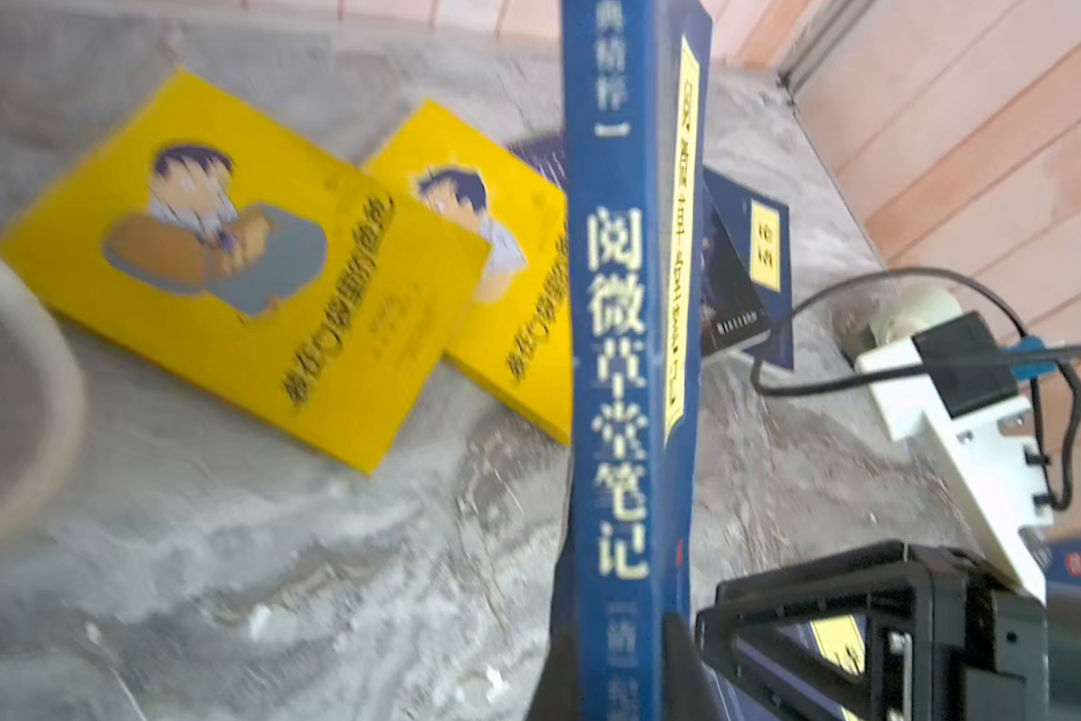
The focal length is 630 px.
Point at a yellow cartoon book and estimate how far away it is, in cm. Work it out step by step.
Position in the image: (215, 244)
Endpoints: (178, 374), (308, 141)
Apparent span = sqrt((308 - 178)^2 + (374 - 141)^2) = 267 px
Physical span ≈ 14.3 cm
Distance = focal length * physical span / apparent span = 630 * 14.3 / 267 = 33.7 cm
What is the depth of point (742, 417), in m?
0.48
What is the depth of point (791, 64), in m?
0.79
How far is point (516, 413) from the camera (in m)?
0.40
